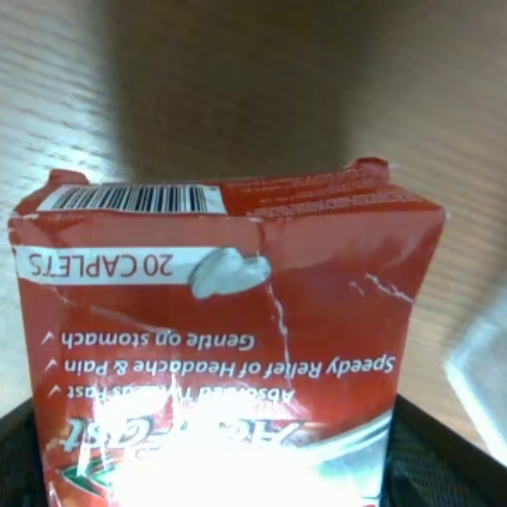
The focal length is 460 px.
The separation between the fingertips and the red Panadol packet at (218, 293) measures 3.8 centimetres.
